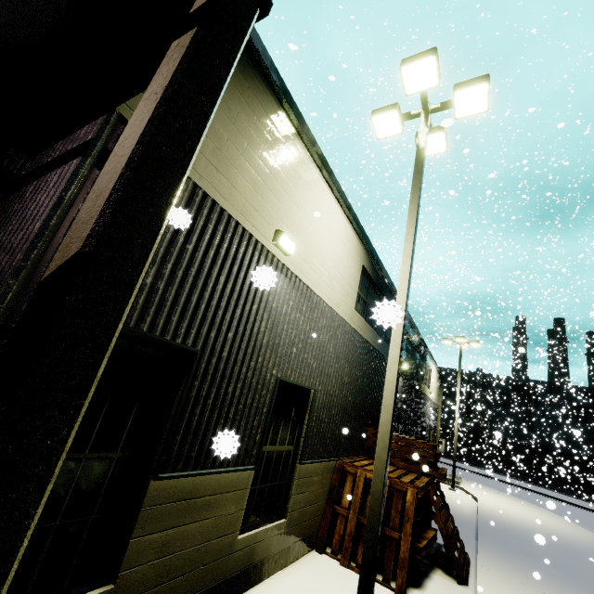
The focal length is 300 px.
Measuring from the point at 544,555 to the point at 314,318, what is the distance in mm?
11582

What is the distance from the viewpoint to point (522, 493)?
89.4 ft

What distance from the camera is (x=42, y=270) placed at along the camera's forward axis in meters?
2.52

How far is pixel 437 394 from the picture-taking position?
2494 cm

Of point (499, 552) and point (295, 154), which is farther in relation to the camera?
point (499, 552)

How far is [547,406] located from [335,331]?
6250cm

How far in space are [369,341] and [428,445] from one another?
3.42 metres

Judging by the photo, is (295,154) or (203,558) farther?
(295,154)

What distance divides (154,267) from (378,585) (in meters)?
7.50

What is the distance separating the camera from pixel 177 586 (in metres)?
3.75

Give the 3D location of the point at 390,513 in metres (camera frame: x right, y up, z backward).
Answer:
(2.15, -5.00, -6.85)

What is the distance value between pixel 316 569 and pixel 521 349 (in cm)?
638

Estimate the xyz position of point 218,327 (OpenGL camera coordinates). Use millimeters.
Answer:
(-1112, -428, -4211)

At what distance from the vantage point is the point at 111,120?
9.70 feet

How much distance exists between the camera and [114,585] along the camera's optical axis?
3.10 m

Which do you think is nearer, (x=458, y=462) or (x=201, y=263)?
(x=201, y=263)

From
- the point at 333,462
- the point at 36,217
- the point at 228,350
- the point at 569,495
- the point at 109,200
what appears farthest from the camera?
the point at 569,495

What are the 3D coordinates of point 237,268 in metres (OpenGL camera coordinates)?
(-0.91, 0.43, -4.49)

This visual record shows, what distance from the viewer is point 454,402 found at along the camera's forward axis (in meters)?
57.3

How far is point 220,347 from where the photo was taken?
425 cm

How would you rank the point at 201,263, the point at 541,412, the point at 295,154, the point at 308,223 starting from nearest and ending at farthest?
the point at 201,263
the point at 295,154
the point at 308,223
the point at 541,412

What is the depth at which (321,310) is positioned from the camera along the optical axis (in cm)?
685

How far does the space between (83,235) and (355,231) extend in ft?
25.9
